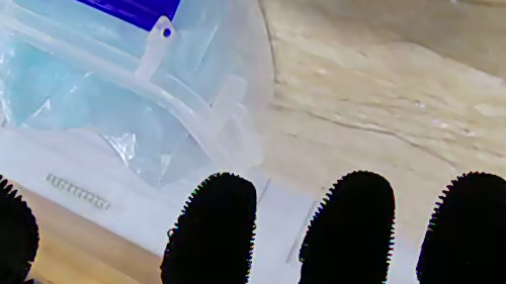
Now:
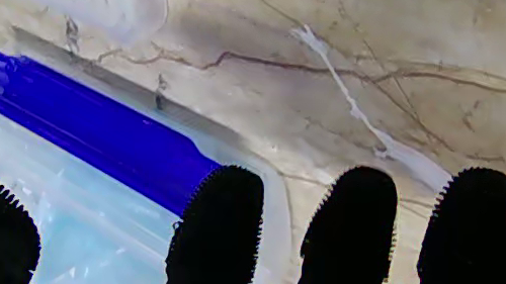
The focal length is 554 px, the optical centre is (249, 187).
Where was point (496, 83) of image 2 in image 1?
out of view
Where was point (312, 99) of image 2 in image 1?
out of view
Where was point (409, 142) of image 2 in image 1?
out of view
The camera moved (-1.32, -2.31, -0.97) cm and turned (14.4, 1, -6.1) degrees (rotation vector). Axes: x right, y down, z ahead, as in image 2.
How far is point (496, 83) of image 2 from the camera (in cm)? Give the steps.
Same point in image 1: out of view, so can't triangulate
Depth ≈ 14.6 cm
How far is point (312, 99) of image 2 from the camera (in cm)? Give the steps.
Same point in image 1: out of view, so can't triangulate
Depth ≈ 19.6 cm
